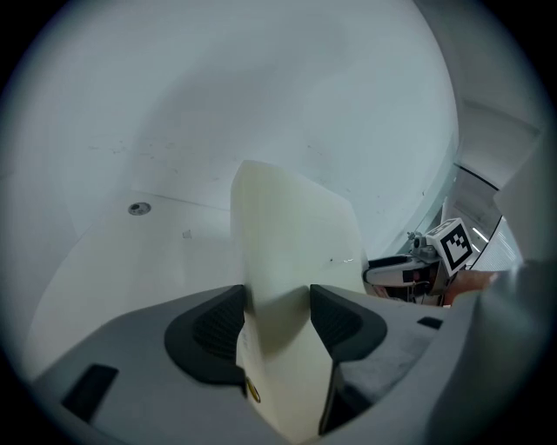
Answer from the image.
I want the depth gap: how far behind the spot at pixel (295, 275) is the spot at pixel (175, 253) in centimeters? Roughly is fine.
14 cm.

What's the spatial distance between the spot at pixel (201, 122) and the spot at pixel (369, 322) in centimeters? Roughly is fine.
48 cm.

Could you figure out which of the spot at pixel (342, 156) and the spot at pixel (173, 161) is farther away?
The spot at pixel (342, 156).

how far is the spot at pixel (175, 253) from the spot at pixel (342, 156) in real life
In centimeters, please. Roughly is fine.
63 cm.

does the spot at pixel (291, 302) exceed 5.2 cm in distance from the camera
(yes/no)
Yes.

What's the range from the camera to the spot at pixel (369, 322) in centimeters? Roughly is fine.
4 cm.

